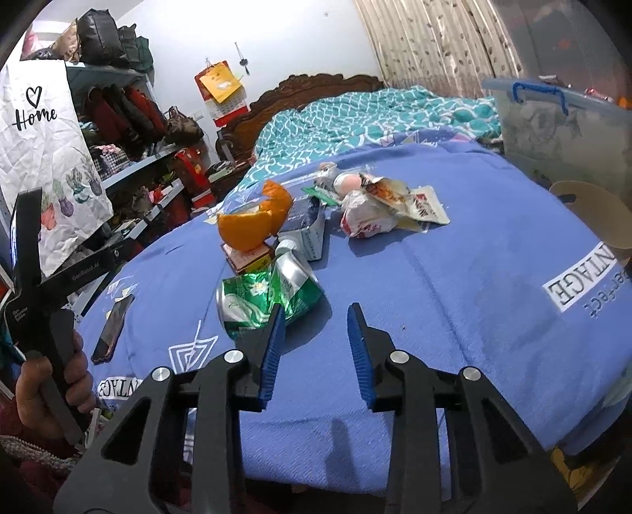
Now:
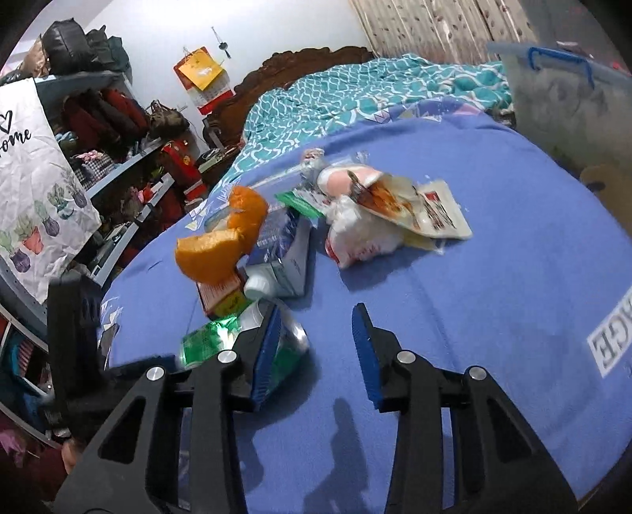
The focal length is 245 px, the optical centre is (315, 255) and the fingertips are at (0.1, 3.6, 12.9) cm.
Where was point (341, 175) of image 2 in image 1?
[353, 178]
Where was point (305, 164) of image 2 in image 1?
[320, 174]
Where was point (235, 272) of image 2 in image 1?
[264, 244]
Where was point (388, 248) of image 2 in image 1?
[386, 228]
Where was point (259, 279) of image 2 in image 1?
[289, 241]
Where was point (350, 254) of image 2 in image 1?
[359, 227]
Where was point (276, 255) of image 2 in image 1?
[304, 224]
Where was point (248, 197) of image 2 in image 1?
[278, 189]
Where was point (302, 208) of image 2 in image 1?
[323, 198]
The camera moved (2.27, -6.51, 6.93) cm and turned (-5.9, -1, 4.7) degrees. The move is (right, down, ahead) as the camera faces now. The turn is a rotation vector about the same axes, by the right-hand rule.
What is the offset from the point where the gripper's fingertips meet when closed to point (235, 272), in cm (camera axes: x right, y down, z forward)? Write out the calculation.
Same point in image 1: (264, 244)
Lens distortion: small
Without the rotation = (264, 244) rotated by (5.9, 1, -4.7) degrees = (266, 223)
Shift in y = 223 − 272 = -49 px
Pixels from centre = 223 − 255 = -32 px
Depth = (focal length × move down − pixels from centre × move ahead) / shift = (245 × (-6.51) − (-32) × 6.93) / (-49) = (-1594.95 − (-221.76)) / (-49) = -1373.19 / (-49) = 28.0 cm
Right of the camera ≈ -9.5 cm
Down from the camera ≈ 2.0 cm
From the fingertips = (right, down, depth) − fingertips = (-9.5, 2.0, 28.0) − (0.1, 3.6, 12.9) = (-9.6, -1.6, 15.1) cm
Between the fingers? no
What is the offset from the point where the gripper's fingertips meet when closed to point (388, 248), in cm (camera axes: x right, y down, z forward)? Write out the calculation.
Same point in image 1: (386, 228)
Lens distortion: small
Without the rotation = (386, 228) rotated by (5.9, 1, -4.7) degrees = (388, 196)
Shift in y = 196 − 248 = -52 px
Pixels from centre = 196 − 255 = -59 px
Depth = (focal length × move down − pixels from centre × move ahead) / shift = (245 × (-6.51) − (-59) × 6.93) / (-52) = (-1594.95 − (-408.87)) / (-52) = -1186.08 / (-52) = 22.8 cm
Right of the camera ≈ 7.0 cm
Down from the camera ≈ -0.6 cm
From the fingertips = (right, down, depth) − fingertips = (7.0, -0.6, 22.8) − (0.1, 3.6, 12.9) = (6.9, -4.2, 9.9) cm
Between the fingers? no
